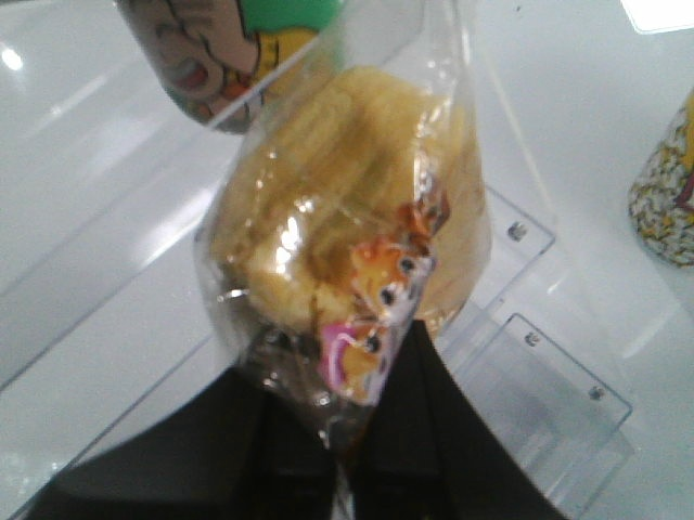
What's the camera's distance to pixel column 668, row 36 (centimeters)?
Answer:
Approx. 43.6 cm
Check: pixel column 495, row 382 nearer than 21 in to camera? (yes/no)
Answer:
Yes
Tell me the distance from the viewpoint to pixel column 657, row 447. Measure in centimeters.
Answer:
Approx. 30.6 cm
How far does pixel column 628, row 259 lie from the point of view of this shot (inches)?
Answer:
Approx. 14.1 in
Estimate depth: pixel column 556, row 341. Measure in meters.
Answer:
Approx. 0.336 m
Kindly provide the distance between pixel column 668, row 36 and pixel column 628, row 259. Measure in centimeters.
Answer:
Approx. 20.9 cm
